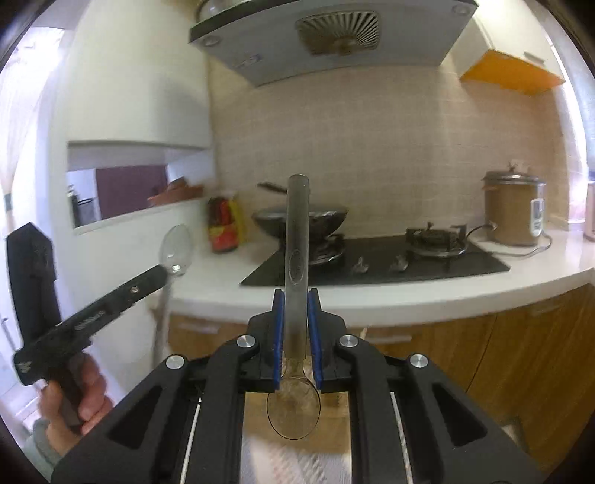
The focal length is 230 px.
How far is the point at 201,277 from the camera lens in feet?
2.280

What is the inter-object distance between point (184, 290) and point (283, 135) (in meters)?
0.750

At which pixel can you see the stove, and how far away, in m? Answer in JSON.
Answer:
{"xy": [376, 261], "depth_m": 0.613}

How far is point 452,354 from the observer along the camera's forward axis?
410 mm

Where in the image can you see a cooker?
(514, 213)

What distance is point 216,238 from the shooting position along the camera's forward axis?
0.931 metres

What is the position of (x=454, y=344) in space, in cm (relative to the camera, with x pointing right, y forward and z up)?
(37.0, 40.0, -23.9)

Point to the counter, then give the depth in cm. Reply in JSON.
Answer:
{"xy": [371, 304], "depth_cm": 41.3}

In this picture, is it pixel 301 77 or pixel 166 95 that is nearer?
pixel 166 95

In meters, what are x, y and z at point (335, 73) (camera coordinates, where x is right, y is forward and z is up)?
(0.174, 0.798, 0.742)

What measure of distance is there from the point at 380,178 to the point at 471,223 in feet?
1.584

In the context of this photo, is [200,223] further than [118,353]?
Yes

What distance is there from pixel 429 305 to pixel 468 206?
716mm

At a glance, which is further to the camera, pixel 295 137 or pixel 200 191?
pixel 200 191

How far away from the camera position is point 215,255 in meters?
0.939

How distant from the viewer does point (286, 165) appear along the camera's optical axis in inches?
38.29

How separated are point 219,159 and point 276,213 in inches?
24.65

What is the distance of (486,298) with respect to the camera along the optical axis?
336mm

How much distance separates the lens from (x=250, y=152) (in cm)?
99.5

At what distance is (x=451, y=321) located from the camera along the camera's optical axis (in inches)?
15.14
